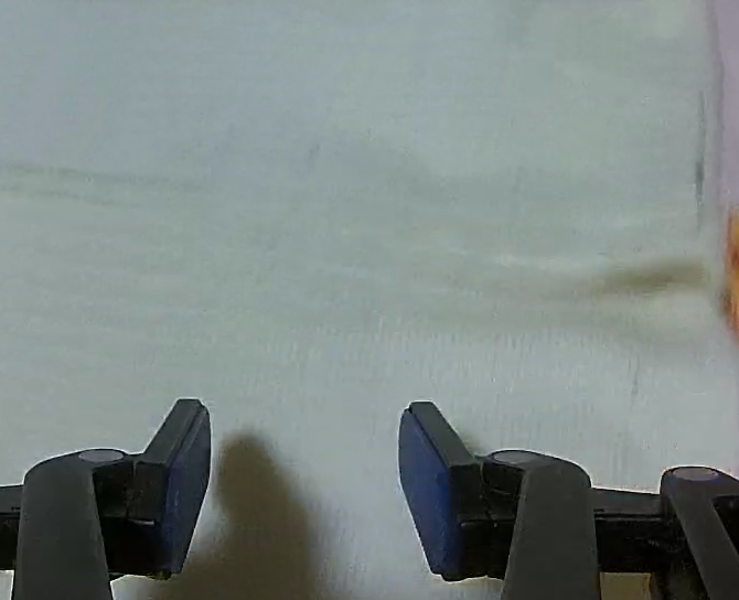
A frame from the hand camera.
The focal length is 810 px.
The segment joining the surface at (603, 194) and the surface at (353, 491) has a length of 11.7 cm.
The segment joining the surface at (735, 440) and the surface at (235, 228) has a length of 14.7 cm.
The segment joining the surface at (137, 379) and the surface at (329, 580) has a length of 7.1 cm.
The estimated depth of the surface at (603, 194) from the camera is 23.7 cm.
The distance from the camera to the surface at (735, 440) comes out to 18.9 cm.
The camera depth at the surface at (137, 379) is 20.0 cm.
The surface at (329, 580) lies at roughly 16.9 cm from the camera.
